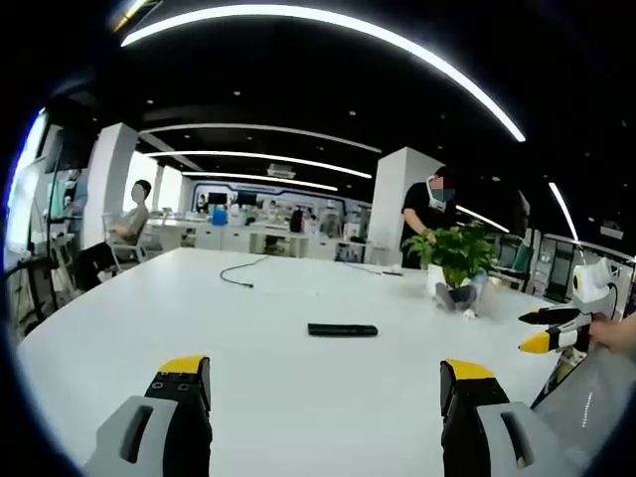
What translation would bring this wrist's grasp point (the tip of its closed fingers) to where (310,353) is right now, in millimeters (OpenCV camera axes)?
(-30, 116, 213)

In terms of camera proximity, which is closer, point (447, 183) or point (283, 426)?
point (283, 426)

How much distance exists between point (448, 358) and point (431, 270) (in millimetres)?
533

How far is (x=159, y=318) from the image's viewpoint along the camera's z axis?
0.31 m

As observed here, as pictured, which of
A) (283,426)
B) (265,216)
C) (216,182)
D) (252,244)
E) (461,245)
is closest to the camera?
(283,426)

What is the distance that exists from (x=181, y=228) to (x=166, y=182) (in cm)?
294.2

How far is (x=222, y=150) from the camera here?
3.96m

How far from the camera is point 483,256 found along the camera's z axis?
64.4cm

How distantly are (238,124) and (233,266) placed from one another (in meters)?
3.22

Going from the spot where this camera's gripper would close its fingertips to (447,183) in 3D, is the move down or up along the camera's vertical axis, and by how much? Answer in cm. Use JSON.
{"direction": "up", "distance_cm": 65.9}

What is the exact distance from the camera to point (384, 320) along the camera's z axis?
1.689 ft

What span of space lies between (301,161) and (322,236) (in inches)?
94.83

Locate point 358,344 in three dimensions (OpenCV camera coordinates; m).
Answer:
(0.057, 0.172, 0.386)

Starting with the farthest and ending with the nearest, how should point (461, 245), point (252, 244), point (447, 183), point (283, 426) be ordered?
point (252, 244)
point (447, 183)
point (461, 245)
point (283, 426)

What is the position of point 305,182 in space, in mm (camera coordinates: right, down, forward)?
(-618, -1930, 5156)

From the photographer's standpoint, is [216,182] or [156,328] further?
[216,182]

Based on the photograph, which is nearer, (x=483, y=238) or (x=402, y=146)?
(x=483, y=238)

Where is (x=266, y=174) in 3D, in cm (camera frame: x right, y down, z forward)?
(-162.6, -214.7, 497.7)

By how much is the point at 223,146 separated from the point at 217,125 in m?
1.19

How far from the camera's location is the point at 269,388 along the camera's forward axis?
0.24 meters

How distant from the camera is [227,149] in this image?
155.45 inches

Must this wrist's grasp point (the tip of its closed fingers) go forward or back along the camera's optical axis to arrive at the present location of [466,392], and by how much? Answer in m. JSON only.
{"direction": "back", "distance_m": 0.063}

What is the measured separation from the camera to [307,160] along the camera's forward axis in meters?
4.58

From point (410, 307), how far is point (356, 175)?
4929 millimetres

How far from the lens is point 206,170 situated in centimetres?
471.1

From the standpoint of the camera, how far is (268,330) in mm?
388

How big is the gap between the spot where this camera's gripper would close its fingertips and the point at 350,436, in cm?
16.1
